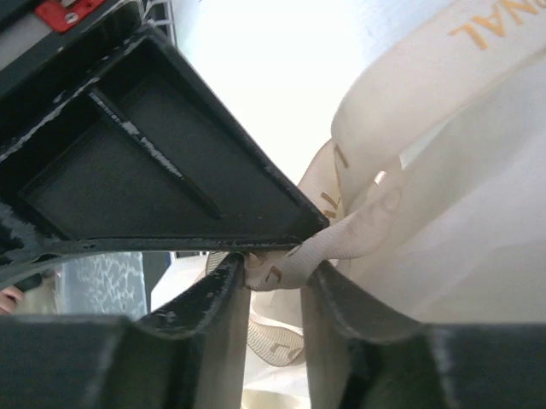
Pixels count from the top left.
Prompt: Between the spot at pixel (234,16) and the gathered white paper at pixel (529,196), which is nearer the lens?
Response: The gathered white paper at pixel (529,196).

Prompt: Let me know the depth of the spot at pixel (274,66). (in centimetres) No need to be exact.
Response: 25 centimetres.

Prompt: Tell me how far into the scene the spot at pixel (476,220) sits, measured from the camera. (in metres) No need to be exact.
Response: 0.14 metres.

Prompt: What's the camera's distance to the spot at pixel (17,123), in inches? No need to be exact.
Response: 3 inches.

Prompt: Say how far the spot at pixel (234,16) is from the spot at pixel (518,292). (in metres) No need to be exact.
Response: 0.27 metres.

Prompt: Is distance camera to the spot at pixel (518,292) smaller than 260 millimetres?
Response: Yes.

